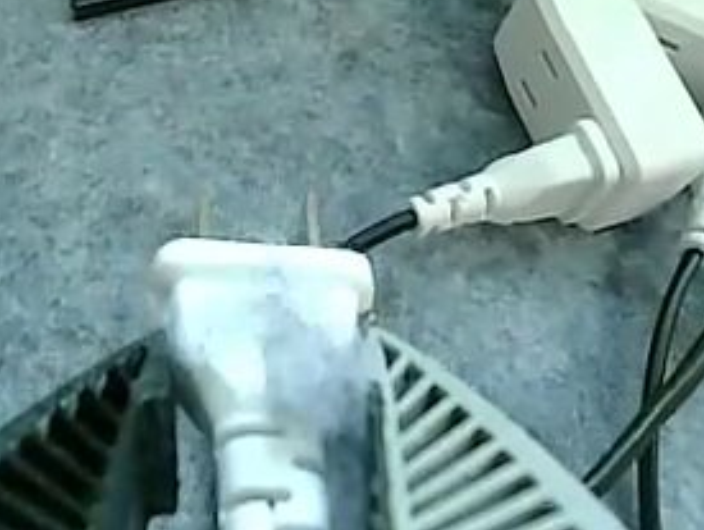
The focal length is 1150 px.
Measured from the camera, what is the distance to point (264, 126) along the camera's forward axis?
9.04 inches

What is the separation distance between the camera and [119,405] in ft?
0.40

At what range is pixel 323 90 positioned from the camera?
0.24 m

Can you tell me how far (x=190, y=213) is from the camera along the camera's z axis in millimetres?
216

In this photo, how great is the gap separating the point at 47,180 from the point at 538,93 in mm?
99

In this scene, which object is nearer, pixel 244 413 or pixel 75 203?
pixel 244 413

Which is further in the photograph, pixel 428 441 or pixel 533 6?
pixel 533 6

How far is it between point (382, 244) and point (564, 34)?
5.3cm

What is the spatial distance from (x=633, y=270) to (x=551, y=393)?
35 millimetres

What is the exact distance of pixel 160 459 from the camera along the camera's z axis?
121 millimetres

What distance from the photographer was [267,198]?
0.22 metres

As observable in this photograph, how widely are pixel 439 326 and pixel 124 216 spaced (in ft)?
0.20

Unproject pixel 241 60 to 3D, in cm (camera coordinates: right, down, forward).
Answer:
(-2.3, -4.2, 23.7)

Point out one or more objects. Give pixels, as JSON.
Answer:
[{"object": "white two-prong plug", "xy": [259, 323]}]

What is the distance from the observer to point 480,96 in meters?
0.25

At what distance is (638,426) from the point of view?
0.21 metres

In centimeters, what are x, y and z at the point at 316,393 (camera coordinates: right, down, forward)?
(-0.4, 1.3, 11.9)
